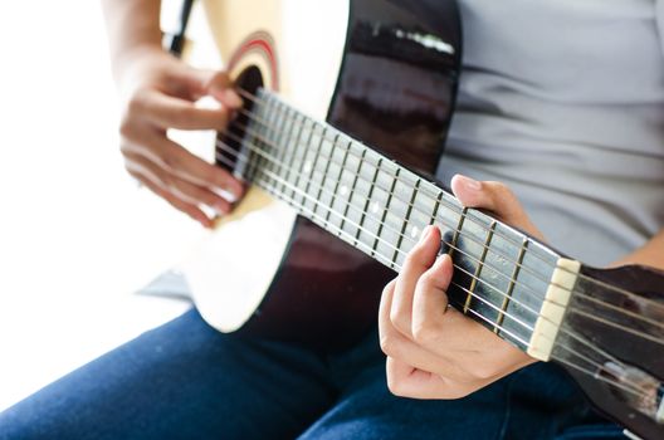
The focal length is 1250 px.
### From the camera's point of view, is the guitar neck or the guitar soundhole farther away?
The guitar soundhole

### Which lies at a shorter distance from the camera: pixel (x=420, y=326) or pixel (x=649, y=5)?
Pixel (x=420, y=326)

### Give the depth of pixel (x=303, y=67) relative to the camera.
114 cm

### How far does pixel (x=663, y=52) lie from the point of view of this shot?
103 cm

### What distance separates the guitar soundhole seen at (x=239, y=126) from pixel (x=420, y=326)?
42 cm

